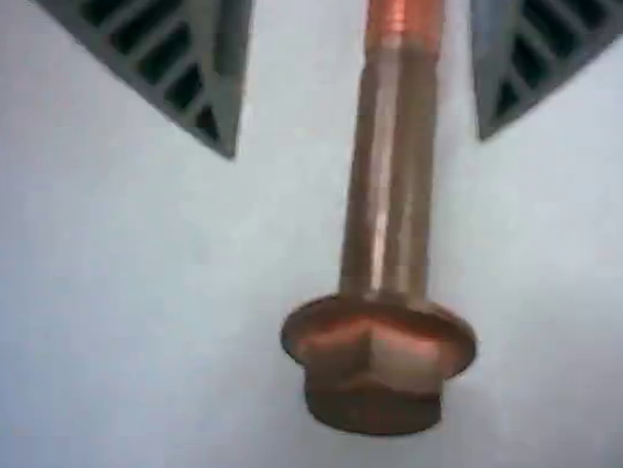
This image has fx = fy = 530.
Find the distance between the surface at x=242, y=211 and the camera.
I'd estimate 148 mm.
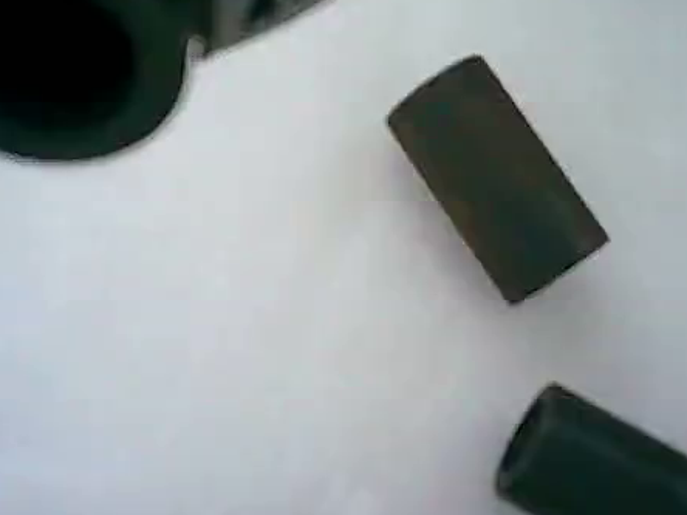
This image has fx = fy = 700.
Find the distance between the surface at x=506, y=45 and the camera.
I'd estimate 237 mm.
